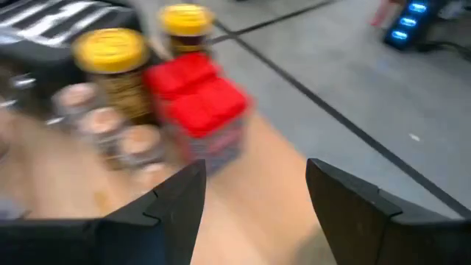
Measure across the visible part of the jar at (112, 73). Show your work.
True size: about 7.3 cm
Endpoints: (109, 29), (116, 108)
Size in the image = sqrt((116 - 109)^2 + (108 - 29)^2) = 79 px
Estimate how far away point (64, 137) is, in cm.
44.8
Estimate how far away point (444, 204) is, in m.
1.26
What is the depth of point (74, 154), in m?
0.43
